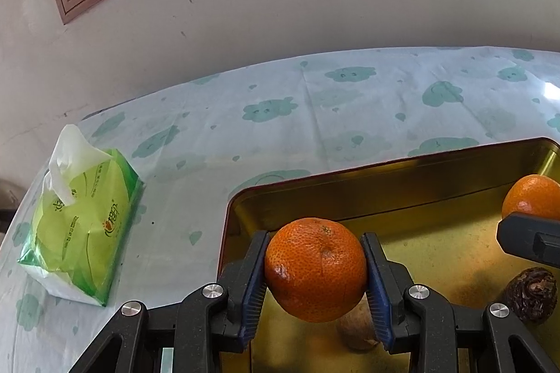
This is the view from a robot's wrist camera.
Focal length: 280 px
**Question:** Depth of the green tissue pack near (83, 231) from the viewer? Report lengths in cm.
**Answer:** approximately 15.2 cm

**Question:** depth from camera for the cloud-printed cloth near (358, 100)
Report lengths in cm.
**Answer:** approximately 30.7 cm

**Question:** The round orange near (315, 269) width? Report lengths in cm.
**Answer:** approximately 3.7 cm

